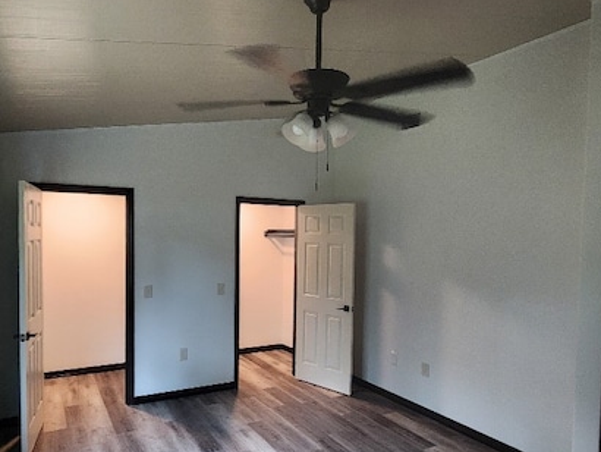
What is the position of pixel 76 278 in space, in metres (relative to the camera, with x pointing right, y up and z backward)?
(-2.40, -0.56, -4.72)

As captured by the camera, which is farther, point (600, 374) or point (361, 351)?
point (361, 351)

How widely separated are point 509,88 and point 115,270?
411 centimetres

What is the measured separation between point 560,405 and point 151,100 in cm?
339

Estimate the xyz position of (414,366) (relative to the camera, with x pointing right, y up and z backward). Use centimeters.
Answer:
(99, -123, -402)

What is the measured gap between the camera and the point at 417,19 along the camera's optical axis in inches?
93.4

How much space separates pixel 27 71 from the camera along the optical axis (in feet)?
7.63

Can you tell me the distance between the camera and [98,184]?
153 inches

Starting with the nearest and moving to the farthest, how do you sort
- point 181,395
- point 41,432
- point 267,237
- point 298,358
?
1. point 41,432
2. point 181,395
3. point 298,358
4. point 267,237

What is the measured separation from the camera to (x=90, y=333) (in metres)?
4.79

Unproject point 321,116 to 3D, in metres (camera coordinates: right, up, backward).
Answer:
(0.09, 0.49, -2.10)

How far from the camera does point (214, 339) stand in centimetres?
439

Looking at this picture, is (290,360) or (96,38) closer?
(96,38)

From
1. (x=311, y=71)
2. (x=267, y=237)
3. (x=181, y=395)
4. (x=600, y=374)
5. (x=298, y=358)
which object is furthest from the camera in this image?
(x=267, y=237)

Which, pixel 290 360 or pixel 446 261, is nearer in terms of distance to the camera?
pixel 446 261

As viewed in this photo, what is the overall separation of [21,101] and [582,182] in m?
3.47

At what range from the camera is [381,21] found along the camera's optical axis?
234 centimetres

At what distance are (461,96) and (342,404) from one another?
9.18 ft

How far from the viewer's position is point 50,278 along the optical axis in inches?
181

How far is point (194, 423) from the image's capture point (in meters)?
3.63

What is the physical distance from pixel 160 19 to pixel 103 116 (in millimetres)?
1810

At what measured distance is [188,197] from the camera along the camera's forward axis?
4278mm

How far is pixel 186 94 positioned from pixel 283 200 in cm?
192
